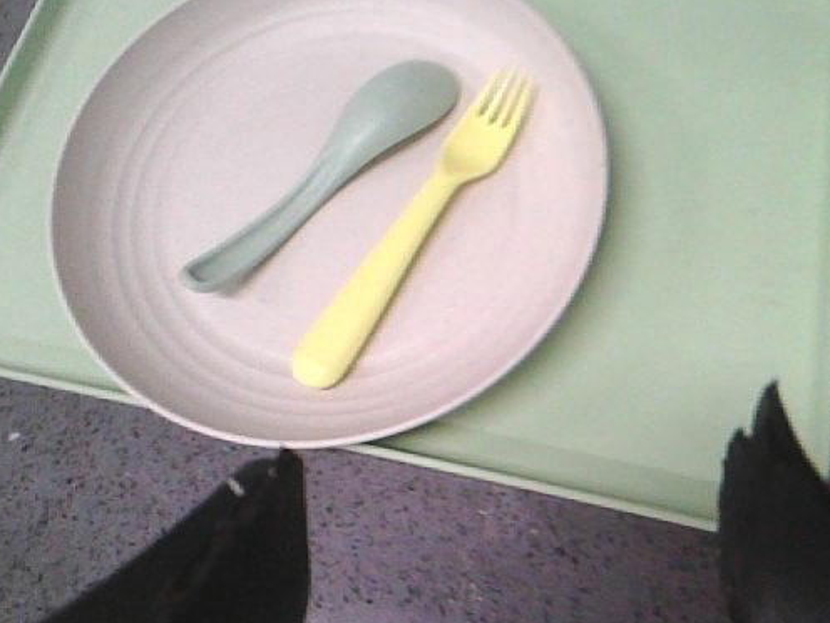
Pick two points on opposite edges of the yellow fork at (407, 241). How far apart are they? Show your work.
Physical span ≈ 16.2 cm
Opposite edges: (306, 382), (527, 77)
Span in the image = √((527 - 306)² + (382 - 77)²) = 377 px
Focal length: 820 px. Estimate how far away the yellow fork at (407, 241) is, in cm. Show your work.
Depth = focal length × physical span / span in the image = 820 × 16.2 / 377 = 35.2 cm
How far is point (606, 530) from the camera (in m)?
0.30
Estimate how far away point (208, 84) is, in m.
0.38
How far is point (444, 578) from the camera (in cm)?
30.0
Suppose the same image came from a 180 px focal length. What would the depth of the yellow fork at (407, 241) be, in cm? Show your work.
Depth = focal length × physical span / span in the image = 180 × 16.2 / 377 = 7.7 cm
